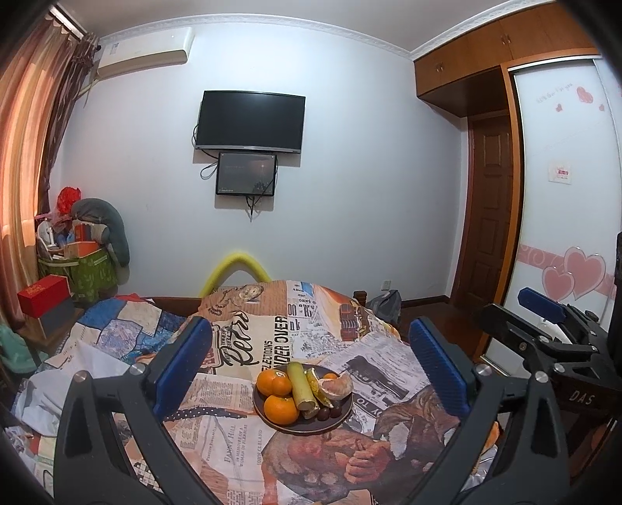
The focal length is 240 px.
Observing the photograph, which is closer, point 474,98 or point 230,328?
point 230,328

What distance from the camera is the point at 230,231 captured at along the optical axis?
1.599 m

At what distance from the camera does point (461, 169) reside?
204.5 cm

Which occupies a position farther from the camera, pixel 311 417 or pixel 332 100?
pixel 332 100

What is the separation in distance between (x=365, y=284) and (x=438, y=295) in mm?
1010

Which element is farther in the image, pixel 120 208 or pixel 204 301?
pixel 120 208

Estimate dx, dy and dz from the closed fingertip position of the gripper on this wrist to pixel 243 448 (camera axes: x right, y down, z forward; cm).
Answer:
(-10.7, 27.8, 13.9)

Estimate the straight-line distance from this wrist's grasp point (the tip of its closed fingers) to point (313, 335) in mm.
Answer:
612

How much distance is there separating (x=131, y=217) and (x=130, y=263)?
348 mm

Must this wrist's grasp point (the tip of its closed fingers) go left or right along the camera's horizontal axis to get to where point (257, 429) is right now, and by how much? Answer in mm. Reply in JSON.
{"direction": "left", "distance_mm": 94}

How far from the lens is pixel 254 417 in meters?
0.347

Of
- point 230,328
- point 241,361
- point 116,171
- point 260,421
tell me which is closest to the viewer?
point 260,421

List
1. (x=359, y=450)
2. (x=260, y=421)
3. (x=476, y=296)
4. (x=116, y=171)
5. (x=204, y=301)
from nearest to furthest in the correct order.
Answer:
1. (x=359, y=450)
2. (x=260, y=421)
3. (x=204, y=301)
4. (x=116, y=171)
5. (x=476, y=296)

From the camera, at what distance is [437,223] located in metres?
2.084

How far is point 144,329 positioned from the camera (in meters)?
0.794

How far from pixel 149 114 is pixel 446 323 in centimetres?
303.5

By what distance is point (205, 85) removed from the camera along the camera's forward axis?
129.7cm

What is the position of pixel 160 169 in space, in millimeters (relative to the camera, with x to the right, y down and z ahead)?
(-1055, -566, 1356)

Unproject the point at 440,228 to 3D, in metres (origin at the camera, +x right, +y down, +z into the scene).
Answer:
(1.272, -0.216, 2.118)

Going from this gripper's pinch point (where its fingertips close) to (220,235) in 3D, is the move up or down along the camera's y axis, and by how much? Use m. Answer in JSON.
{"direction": "up", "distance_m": 0.144}

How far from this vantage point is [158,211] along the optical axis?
1.414 meters

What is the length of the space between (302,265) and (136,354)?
132.3 cm

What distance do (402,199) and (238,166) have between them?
1348 millimetres

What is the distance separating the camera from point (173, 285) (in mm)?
1548

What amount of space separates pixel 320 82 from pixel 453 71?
108.5 cm

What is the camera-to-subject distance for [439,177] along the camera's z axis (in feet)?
6.497

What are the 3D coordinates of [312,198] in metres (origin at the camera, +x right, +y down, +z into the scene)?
(0.007, -0.378, 1.707)
